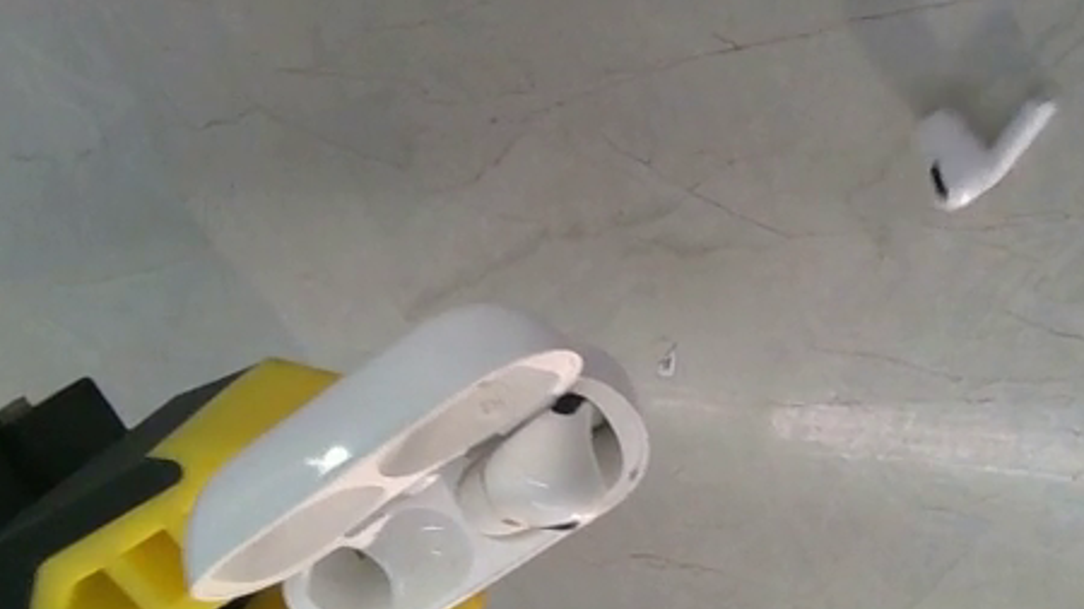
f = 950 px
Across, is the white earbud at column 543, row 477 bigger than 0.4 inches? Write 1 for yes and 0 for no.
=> 1
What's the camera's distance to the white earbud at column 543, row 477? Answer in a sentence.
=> Seen from the camera, the white earbud at column 543, row 477 lies at a depth of 133 millimeters.
